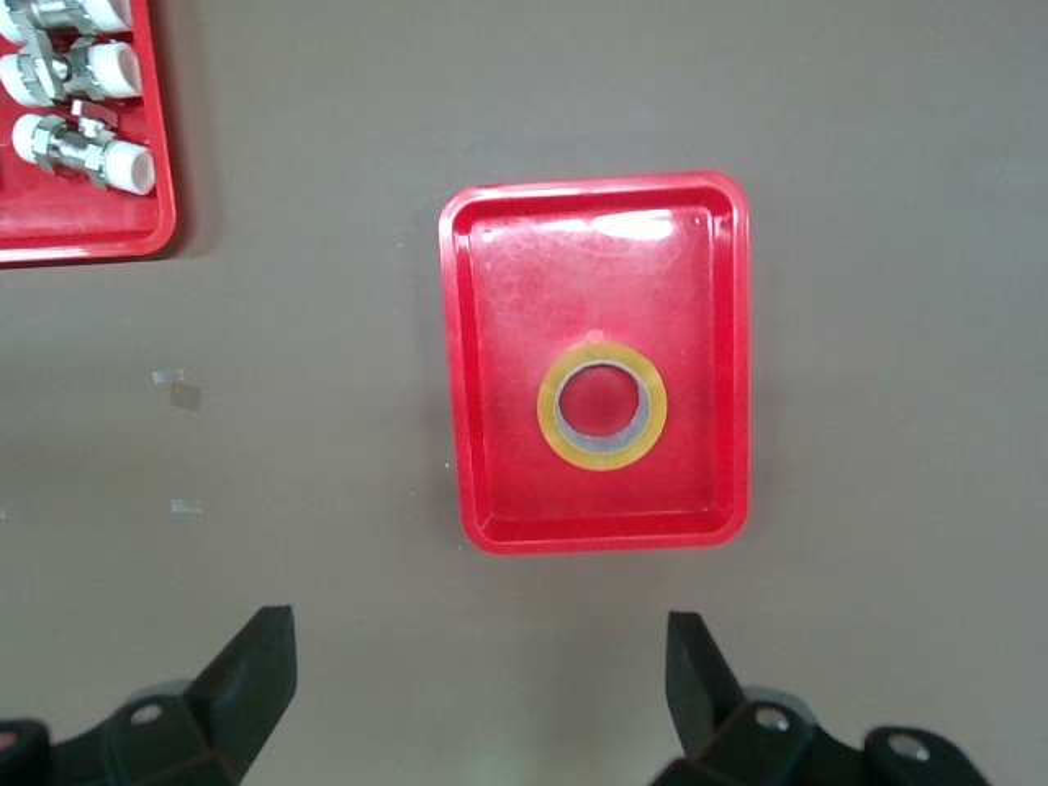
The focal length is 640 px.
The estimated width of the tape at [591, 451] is 11.2 centimetres.
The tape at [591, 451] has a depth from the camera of 55.6 centimetres.
